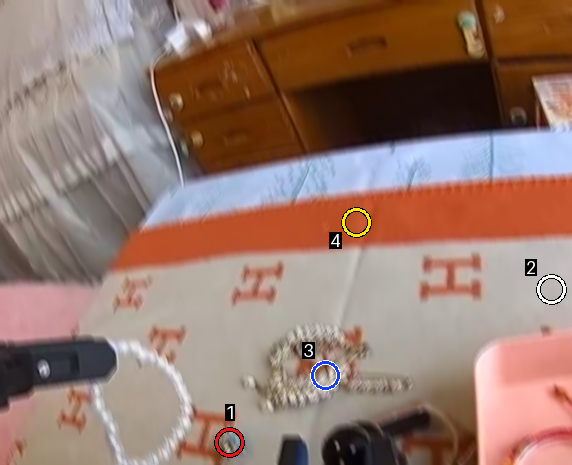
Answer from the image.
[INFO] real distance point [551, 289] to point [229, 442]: 249 millimeters
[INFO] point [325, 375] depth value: 308 millimeters
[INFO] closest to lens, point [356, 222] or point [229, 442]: point [229, 442]
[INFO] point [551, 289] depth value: 292 millimeters
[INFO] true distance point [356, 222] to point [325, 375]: 170 millimeters
